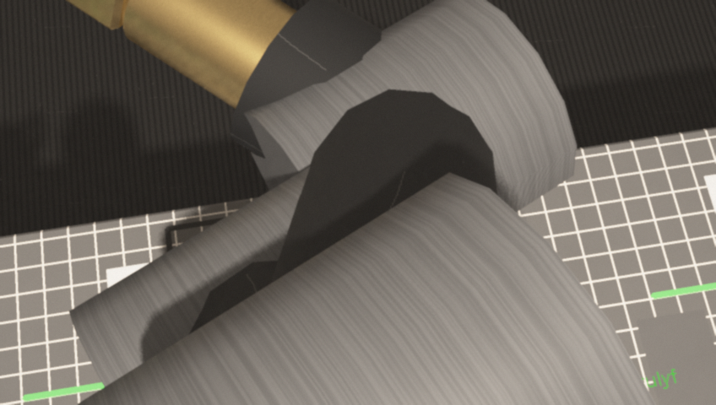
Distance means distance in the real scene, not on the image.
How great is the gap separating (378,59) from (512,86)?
0.058 metres

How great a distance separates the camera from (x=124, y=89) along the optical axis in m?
1.712

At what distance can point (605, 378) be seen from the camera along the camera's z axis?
23.6cm

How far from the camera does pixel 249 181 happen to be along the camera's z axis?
1.650 m

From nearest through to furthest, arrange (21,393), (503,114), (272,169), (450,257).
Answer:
(450,257) < (503,114) < (272,169) < (21,393)

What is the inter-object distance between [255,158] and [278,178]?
0.103ft

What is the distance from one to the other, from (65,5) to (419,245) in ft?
5.394

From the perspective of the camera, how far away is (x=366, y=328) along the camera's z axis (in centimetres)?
23.9

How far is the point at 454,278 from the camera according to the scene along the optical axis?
0.796 ft

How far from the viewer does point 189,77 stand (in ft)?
1.589

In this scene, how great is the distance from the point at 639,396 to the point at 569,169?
9.31 inches

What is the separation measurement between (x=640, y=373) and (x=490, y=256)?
370 millimetres

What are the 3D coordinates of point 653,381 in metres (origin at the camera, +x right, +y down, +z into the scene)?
(0.166, 0.100, 0.580)

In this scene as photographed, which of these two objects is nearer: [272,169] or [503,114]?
[503,114]

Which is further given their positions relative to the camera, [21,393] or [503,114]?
[21,393]

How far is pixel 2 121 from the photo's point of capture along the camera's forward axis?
169.0cm

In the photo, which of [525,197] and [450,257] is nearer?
[450,257]

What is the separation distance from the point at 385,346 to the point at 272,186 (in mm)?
271

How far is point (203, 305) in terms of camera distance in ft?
1.165

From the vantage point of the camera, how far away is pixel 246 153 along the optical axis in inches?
65.66

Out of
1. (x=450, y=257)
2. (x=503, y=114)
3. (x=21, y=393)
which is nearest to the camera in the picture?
(x=450, y=257)

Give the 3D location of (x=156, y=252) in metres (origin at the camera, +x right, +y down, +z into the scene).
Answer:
(-0.118, 0.030, 0.609)

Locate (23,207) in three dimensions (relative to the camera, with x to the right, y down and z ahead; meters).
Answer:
(-0.528, 0.007, 1.634)
